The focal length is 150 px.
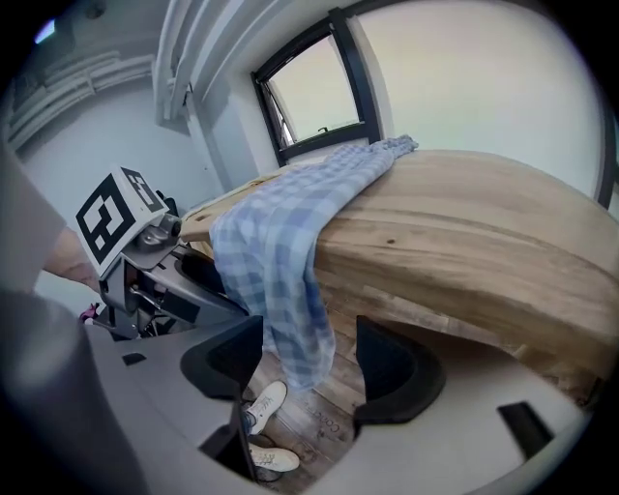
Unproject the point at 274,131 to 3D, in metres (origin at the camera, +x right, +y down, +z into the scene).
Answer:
(-0.308, -1.077, 1.171)

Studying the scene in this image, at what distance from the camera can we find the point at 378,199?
0.287 ft

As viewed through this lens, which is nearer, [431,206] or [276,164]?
[431,206]

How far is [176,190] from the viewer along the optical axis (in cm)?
143.7

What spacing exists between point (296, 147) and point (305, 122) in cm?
28.8

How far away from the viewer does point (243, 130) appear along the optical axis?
1012mm

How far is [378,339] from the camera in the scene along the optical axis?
0.060 meters

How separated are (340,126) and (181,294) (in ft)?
4.596

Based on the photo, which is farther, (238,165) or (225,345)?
(238,165)

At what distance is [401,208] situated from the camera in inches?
2.74

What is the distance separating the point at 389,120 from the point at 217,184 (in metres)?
1.773

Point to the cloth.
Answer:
[276,261]

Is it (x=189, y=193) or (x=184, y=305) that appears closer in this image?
(x=184, y=305)

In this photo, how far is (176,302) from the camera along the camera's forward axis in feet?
0.295

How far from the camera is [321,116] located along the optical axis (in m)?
1.012

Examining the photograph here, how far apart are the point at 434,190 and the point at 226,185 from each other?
2049 mm

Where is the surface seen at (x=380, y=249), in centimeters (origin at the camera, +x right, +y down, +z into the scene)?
(2.7, 0.2, 4.9)

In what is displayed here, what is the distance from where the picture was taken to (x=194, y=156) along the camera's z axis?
1492mm
